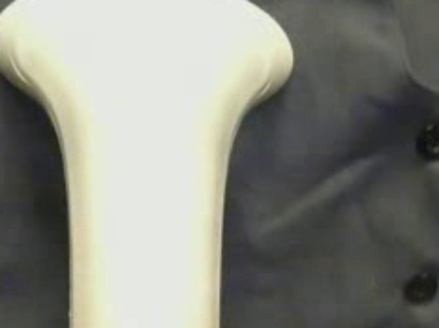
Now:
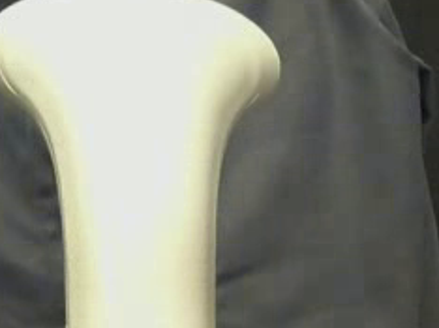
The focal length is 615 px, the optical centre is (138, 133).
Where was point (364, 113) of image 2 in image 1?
out of view
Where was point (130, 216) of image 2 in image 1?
moved
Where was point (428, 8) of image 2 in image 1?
out of view
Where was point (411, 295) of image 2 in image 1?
out of view
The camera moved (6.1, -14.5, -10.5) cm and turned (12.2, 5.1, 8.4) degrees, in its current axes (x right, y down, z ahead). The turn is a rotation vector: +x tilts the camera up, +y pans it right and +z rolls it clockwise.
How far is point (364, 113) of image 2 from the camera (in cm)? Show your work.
Match in image 1: out of view, so can't triangulate
Depth by eye ≈ 38.8 cm
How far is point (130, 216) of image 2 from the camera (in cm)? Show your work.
Match in image 1: it moved, so can't triangulate
Depth by eye ≈ 14.0 cm
